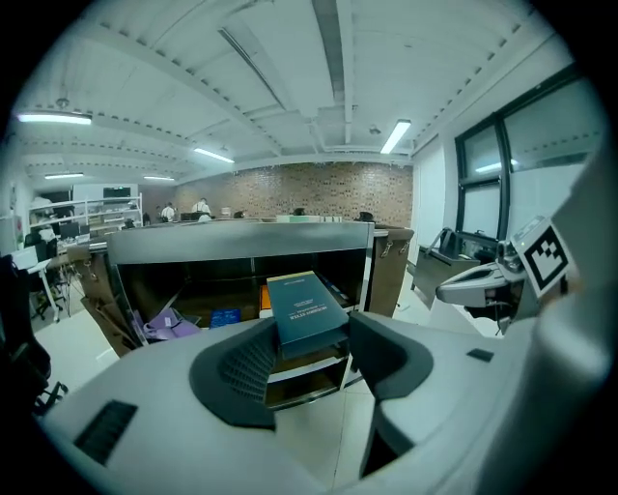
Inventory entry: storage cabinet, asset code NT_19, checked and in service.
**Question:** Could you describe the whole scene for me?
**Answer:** A gripper with dark finger pads holds a dark teal book in front of an open cabinet that has a few colourful items inside. Behind it is a bright office or workshop space with a brick wall, white ceiling lights, and a few people in the background. There is a dark-framed window on the right and white shelving on the left.

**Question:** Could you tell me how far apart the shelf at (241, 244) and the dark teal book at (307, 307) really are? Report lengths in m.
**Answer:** Straight line: 0.25 m.

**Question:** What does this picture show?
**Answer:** It shows a gripper holding a dark book in front of an open cabinet in a large, brightly lit indoor workspace.

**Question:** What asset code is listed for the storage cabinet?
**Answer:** The code is NT_19.

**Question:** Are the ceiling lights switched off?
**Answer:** No, the ceiling lights are on.

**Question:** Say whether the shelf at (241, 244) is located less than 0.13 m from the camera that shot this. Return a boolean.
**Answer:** False

